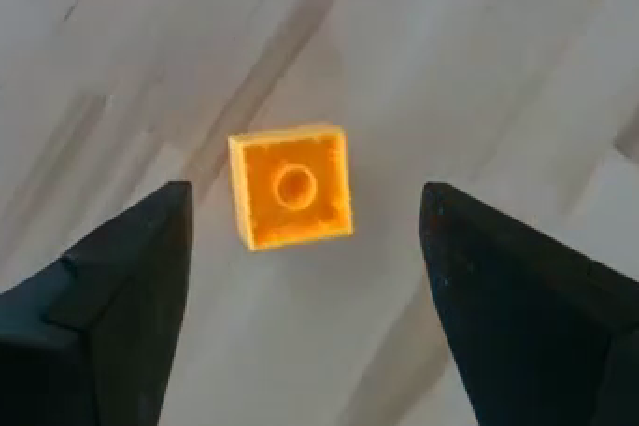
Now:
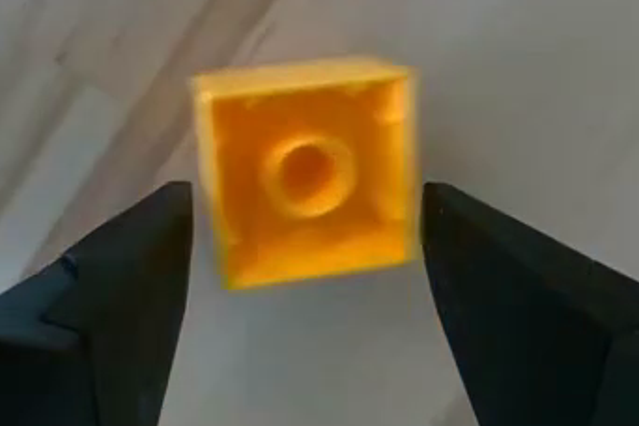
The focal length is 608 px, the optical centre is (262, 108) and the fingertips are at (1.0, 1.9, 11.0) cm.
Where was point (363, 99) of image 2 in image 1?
[323, 145]
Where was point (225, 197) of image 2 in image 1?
[250, 199]
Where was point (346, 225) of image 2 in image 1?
[315, 213]
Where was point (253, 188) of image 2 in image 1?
[266, 194]
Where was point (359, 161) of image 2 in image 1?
[321, 179]
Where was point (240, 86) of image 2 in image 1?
[257, 139]
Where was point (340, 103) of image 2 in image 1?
[311, 147]
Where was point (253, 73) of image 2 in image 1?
[262, 132]
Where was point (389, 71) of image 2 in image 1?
[333, 130]
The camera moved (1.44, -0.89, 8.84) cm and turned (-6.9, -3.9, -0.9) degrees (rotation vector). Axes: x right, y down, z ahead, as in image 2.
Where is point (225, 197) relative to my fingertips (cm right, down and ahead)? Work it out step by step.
Same point in image 1: (250, 199)
Lens distortion: small
Without the rotation = (250, 199) rotated by (6.9, 3.9, 0.9) degrees = (291, 125)
Disparity in y = 125 - 197 = -72 px
Pixels from centre = 125 - 108 = 17 px
Depth = (focal length * move down - pixels from centre * move ahead) / disparity = (608 * (-0.89) - 17 * 8.84) / (-72) = (-541.12 - 150.28) / (-72) = -691.4 / (-72) = 9.6 cm
Right of the camera = (x - centre x) * depth / focal length = (225 - 262) * 9.6 / 608 = -0.6 cm
Down from the camera = (y - centre y) * depth / focal length = (197 - 108) * 9.6 / 608 = 1.4 cm
From the fingertips = (right, down, depth) - fingertips = (-0.6, 1.4, 9.6) - (1.0, 1.9, 11.0) = (-1.6, -0.5, -1.4) cm
If I closed now, would that point be between the fingertips? yes
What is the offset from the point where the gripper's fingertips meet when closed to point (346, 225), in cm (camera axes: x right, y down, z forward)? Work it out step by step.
Same point in image 1: (315, 213)
Lens distortion: small
Without the rotation = (315, 213) rotated by (6.9, 3.9, 0.9) degrees = (355, 140)
Disparity in y = 140 - 225 = -85 px
Pixels from centre = 140 - 108 = 32 px
Depth = (focal length * move down - pixels from centre * move ahead) / disparity = (608 * (-0.89) - 32 * 8.84) / (-85) = (-541.12 - 282.88) / (-85) = -824 / (-85) = 9.7 cm
Right of the camera = (x - centre x) * depth / focal length = (346 - 262) * 9.7 / 608 = 1.3 cm
Down from the camera = (y - centre y) * depth / focal length = (225 - 108) * 9.7 / 608 = 1.9 cm
From the fingertips = (right, down, depth) - fingertips = (1.3, 1.9, 9.7) - (1.0, 1.9, 11.0) = (0.3, 0.0, -1.3) cm
If I closed now, would that point be between the fingertips? yes
